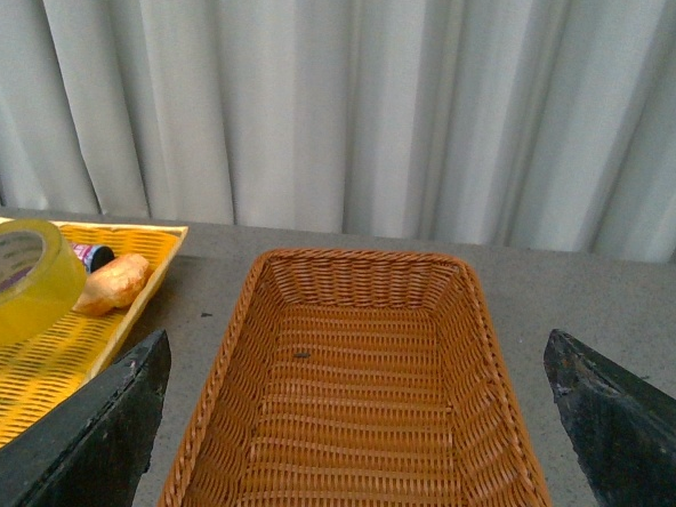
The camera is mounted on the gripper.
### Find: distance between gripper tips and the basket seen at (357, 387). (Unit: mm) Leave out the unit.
342

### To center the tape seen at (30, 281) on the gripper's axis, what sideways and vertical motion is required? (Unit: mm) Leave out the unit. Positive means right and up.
(-239, -146)

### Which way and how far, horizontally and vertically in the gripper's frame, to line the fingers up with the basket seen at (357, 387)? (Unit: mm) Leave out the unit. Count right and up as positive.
(34, -260)

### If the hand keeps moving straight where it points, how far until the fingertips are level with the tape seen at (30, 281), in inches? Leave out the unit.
9

